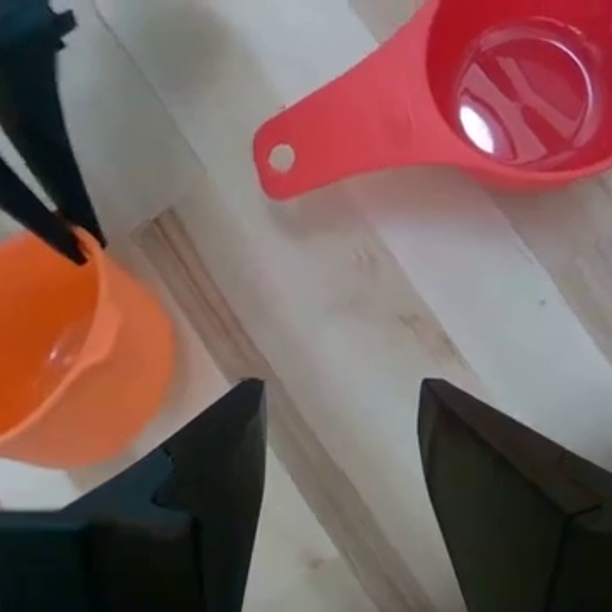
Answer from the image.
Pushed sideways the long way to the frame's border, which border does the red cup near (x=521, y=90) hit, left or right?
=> left
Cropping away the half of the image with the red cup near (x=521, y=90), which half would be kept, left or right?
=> left
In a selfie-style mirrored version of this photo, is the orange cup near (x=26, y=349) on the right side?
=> yes
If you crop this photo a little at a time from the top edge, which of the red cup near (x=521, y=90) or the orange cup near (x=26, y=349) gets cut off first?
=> the red cup
